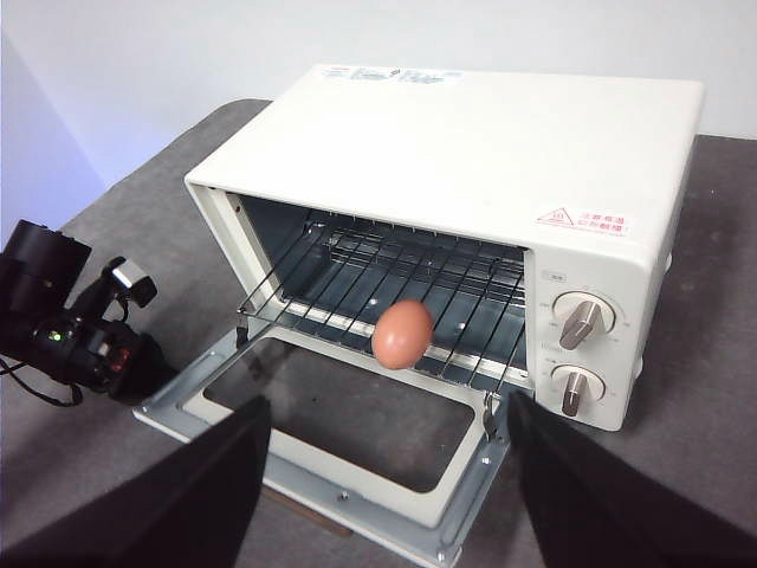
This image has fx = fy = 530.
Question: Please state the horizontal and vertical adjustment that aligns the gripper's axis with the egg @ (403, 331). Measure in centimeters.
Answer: Shift 1.2 centimeters right and 10.8 centimeters down.

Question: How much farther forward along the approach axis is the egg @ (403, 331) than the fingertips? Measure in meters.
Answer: Approximately 0.257 meters.

